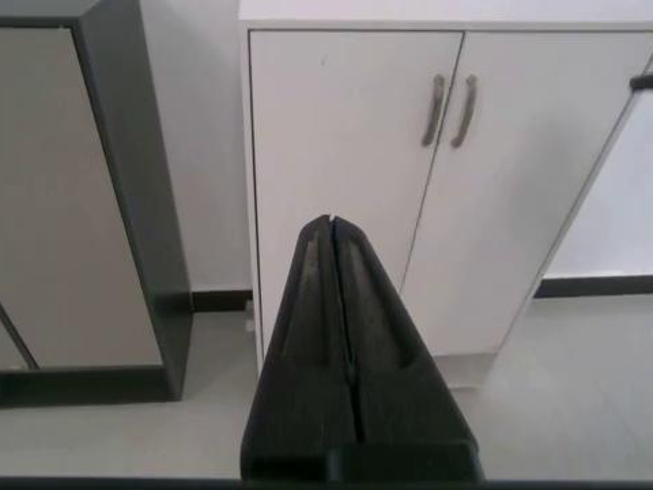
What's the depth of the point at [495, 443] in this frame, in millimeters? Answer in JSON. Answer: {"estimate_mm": 983}
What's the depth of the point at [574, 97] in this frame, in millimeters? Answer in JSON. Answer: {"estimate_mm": 600}
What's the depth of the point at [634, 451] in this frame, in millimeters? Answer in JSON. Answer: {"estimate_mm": 1005}
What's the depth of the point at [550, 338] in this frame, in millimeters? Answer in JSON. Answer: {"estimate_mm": 1189}
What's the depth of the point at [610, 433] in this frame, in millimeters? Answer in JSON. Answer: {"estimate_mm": 1028}
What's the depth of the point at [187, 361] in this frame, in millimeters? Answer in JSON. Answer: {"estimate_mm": 1049}
